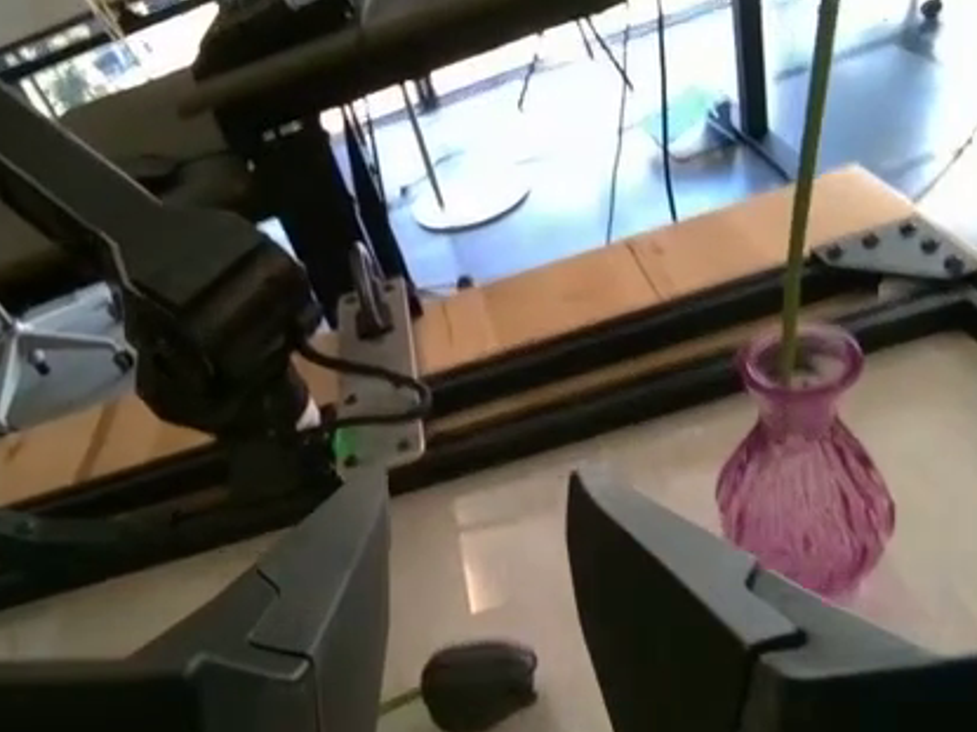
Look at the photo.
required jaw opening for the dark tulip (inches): 1.7
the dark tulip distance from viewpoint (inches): 11.3
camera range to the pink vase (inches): 10.7
